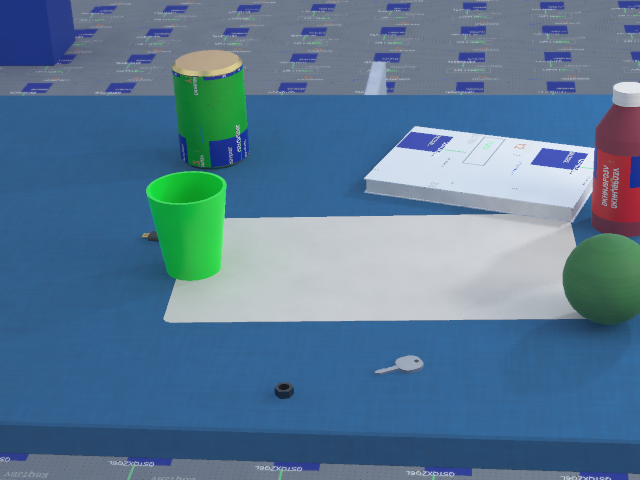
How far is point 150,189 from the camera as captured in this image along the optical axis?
1215 mm

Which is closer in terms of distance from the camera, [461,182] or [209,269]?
[209,269]

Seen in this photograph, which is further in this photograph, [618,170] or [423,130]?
[423,130]

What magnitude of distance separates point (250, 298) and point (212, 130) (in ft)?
0.946

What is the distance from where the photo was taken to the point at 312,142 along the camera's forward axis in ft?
4.922

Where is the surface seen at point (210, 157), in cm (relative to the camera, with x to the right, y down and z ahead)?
(-11.5, -8.7, 143.5)

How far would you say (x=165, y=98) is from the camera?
5.394ft

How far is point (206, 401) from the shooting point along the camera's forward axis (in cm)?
104.9

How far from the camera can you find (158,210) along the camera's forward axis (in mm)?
1193

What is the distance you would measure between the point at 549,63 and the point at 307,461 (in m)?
3.343

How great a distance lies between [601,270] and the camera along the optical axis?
1.081 meters

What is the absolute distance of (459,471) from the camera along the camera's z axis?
7.788 feet

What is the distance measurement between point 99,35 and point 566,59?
158.2cm

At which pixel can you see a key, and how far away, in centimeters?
(403, 365), 107.6 centimeters

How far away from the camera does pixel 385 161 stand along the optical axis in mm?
1405

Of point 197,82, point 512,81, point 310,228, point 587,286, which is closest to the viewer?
point 587,286

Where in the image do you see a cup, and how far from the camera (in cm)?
(189,223), 119.0 cm

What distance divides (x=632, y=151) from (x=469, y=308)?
21.6cm

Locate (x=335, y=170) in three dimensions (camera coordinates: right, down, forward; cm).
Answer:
(1.6, -7.3, 142.9)
